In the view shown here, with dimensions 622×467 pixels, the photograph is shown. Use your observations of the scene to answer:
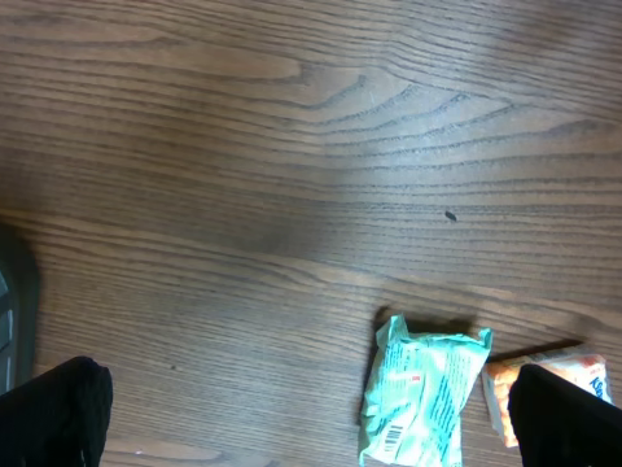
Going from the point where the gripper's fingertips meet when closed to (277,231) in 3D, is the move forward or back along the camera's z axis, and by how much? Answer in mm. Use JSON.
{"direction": "forward", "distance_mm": 182}

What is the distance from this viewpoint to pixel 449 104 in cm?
25.8

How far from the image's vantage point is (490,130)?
26.2 centimetres

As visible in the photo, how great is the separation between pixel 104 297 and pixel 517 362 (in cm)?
29.1

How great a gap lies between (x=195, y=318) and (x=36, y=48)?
19.5cm

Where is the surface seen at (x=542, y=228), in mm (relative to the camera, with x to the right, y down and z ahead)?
(152, -3, 276)

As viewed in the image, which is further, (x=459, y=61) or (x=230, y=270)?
(x=230, y=270)

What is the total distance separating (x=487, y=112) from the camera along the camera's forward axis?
0.259 m

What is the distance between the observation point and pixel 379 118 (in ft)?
0.853

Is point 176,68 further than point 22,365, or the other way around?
point 22,365

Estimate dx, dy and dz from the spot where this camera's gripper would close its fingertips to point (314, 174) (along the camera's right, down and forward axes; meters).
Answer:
(0.004, -0.071, 0.173)

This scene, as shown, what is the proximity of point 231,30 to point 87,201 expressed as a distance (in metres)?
0.142

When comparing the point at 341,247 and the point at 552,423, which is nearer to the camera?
the point at 552,423

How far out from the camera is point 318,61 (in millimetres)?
252

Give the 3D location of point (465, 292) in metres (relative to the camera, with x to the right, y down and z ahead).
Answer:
(0.105, 0.040, 0.287)

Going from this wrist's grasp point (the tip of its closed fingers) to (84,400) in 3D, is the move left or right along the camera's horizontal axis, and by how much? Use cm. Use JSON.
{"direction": "left", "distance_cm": 4.6}

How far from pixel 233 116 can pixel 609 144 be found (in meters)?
0.236

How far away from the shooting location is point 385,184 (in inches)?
10.61

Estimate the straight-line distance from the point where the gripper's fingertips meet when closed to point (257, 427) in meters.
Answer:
0.247

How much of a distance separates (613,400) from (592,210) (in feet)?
0.479

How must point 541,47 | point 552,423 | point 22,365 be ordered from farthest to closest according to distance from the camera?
point 22,365 > point 541,47 > point 552,423

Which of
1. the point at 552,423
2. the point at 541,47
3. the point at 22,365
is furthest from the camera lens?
the point at 22,365

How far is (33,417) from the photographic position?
0.072 metres

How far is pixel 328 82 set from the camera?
0.837 feet

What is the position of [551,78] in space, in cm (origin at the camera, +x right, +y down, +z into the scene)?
(14.5, -9.4, 25.4)

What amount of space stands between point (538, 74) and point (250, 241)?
0.675 ft

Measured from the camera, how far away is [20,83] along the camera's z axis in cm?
25.5
